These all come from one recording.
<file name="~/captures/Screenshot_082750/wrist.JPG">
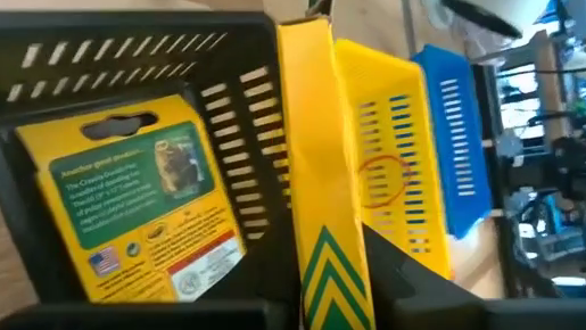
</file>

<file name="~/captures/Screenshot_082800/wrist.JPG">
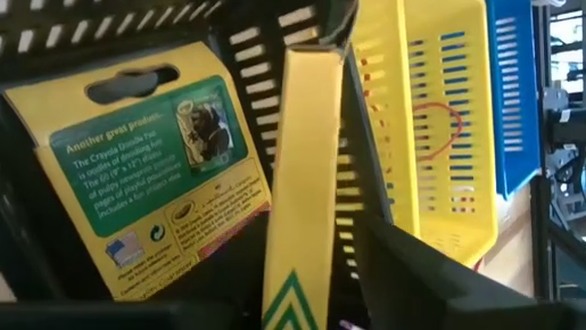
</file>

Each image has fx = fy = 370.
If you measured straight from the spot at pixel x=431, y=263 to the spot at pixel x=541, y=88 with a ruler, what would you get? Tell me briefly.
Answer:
approx 56.2 cm
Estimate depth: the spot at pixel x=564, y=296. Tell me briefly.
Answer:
57.3 cm or so.
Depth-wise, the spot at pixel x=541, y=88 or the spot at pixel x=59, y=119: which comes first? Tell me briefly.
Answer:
Should be the spot at pixel x=59, y=119.
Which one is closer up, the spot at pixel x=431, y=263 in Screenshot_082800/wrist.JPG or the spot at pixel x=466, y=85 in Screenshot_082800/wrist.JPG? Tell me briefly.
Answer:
The spot at pixel x=431, y=263 in Screenshot_082800/wrist.JPG is closest.
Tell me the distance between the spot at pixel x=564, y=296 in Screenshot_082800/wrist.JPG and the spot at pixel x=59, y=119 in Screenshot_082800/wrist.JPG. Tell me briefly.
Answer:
Around 71.0 cm.
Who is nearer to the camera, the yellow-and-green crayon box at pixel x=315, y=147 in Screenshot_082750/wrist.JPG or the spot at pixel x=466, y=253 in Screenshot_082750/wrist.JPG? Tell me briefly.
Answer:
The yellow-and-green crayon box at pixel x=315, y=147 in Screenshot_082750/wrist.JPG is in front.
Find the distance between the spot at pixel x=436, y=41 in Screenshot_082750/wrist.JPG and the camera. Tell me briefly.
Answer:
Depth: 48.0 cm.
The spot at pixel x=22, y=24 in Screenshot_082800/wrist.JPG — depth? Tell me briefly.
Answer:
The spot at pixel x=22, y=24 in Screenshot_082800/wrist.JPG sits about 8.5 cm away.
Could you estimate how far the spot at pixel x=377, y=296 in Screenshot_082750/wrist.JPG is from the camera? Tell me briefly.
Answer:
Roughly 6.5 cm.
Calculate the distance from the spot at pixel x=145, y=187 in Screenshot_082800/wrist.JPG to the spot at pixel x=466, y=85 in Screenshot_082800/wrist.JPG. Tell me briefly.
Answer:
The distance is about 20.5 cm.
